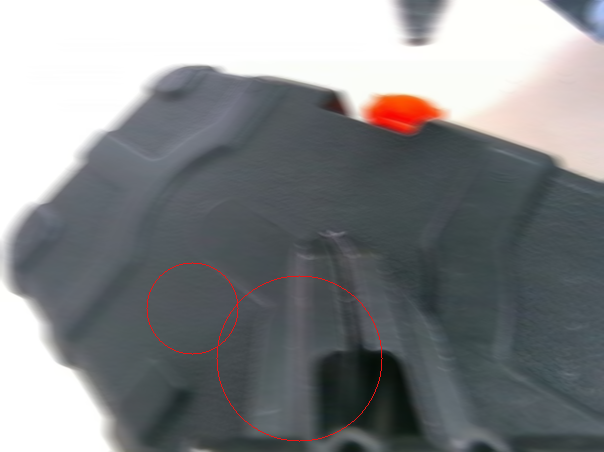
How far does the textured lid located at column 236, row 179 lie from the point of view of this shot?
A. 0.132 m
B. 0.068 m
A
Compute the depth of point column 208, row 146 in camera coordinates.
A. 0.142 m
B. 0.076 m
A
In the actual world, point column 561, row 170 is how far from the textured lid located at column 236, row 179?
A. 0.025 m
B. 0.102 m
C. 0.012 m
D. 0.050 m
B
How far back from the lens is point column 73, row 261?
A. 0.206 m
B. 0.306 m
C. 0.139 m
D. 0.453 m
C
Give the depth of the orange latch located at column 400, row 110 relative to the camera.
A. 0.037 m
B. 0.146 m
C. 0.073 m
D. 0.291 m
B
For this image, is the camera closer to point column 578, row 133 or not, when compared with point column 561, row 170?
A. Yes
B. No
B
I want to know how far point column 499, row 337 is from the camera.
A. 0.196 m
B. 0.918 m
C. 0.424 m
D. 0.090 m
D
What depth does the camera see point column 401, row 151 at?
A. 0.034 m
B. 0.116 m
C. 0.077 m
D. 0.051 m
B
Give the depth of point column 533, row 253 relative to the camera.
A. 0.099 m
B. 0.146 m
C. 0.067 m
A
